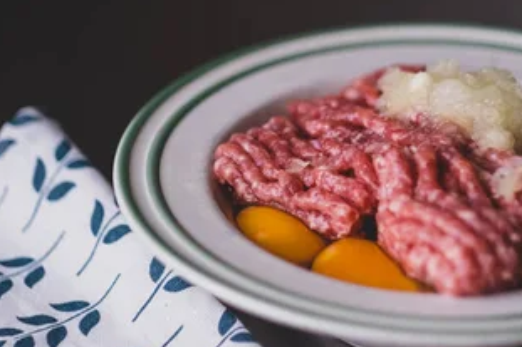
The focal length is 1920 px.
- From where this photo was taken, how far away is the raw egg at (363, 265) in inches? Roughly is fine.
- 28 in
